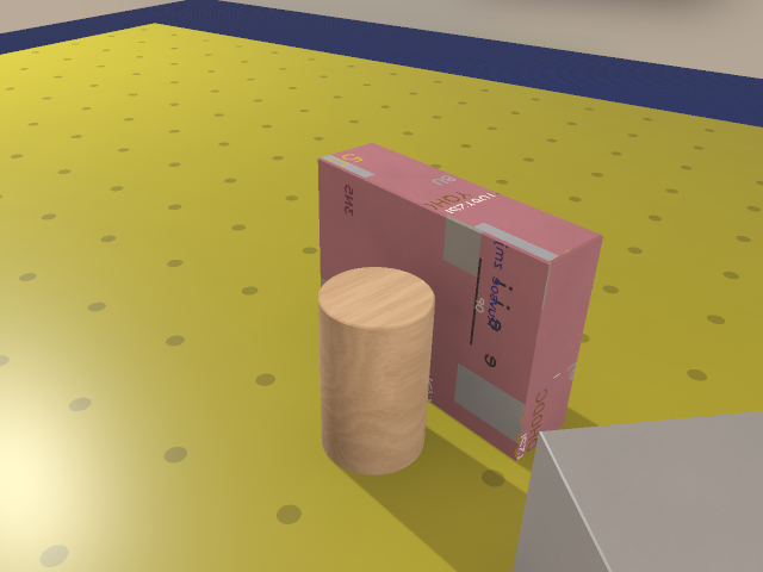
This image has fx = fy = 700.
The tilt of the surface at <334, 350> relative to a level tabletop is 90 degrees.
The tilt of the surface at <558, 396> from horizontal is 90 degrees.
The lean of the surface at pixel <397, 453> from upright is 0 degrees.
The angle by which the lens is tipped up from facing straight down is 59 degrees.
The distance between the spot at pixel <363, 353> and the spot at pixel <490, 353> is 5.7 cm.
